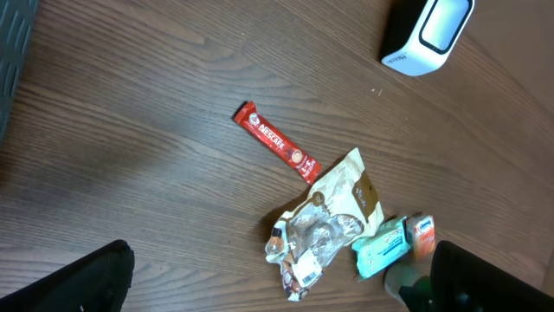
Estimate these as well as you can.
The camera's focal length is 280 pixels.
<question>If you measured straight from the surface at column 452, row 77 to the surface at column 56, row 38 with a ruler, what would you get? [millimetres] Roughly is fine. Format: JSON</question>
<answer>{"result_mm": 628}</answer>
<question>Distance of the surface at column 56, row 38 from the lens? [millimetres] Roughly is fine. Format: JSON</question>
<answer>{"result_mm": 280}</answer>
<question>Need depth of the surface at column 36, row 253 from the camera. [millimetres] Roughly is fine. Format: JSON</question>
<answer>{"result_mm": 295}</answer>
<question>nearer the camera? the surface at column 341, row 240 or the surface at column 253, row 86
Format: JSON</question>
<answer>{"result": "surface at column 253, row 86"}</answer>
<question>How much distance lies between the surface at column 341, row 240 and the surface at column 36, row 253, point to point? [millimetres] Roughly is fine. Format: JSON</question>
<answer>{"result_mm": 388}</answer>
